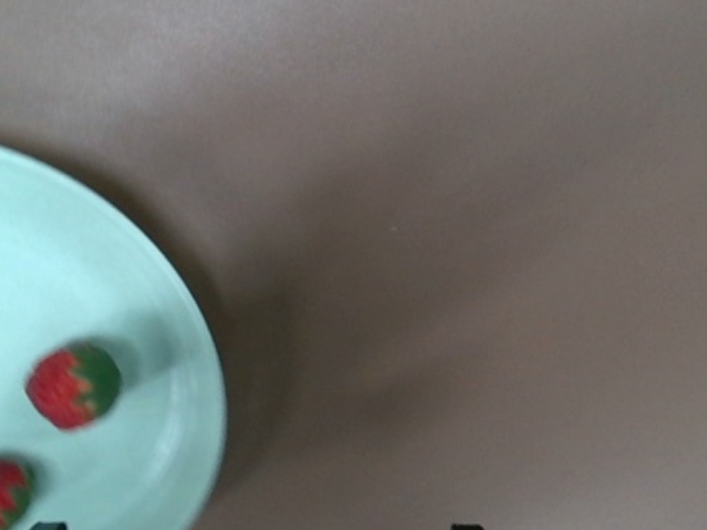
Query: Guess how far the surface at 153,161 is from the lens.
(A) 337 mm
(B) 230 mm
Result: B
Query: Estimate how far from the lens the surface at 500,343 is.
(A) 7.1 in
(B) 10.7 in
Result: B
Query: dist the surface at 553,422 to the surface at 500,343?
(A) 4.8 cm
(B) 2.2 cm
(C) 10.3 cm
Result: A
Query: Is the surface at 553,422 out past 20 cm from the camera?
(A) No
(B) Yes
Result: B
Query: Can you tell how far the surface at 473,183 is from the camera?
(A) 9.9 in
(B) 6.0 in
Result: A
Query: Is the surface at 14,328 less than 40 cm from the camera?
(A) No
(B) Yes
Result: B
